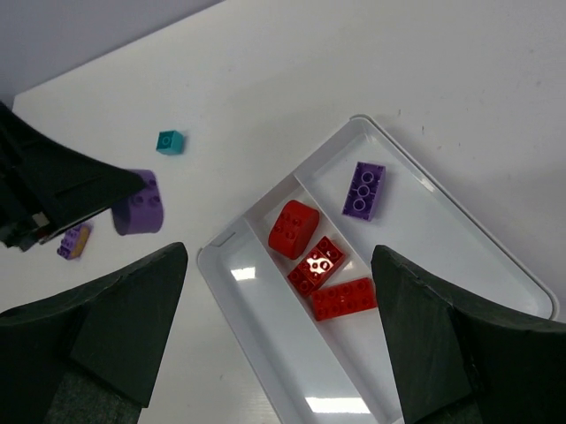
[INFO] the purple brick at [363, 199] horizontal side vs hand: right
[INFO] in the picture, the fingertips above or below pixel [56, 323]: above
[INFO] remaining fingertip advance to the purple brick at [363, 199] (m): 0.172
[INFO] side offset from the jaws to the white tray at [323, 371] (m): right 0.040
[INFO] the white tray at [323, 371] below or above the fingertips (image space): below
